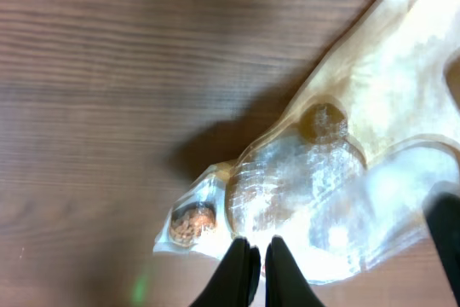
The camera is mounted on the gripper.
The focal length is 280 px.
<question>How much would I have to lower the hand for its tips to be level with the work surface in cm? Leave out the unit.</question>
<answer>7.8</answer>
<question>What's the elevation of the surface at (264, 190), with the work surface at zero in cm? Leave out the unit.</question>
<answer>2.8</answer>
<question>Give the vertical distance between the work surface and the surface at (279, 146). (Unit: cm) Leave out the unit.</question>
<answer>2.1</answer>
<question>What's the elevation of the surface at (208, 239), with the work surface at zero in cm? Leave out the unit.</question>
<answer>3.3</answer>
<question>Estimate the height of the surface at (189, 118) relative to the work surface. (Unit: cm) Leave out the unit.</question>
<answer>0.0</answer>
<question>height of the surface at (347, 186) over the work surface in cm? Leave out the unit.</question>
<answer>2.4</answer>
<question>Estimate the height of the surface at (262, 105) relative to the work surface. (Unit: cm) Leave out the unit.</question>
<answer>0.0</answer>
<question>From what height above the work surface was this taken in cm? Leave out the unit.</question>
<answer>13.0</answer>
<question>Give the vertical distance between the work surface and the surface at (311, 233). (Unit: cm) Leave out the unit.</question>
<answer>3.4</answer>
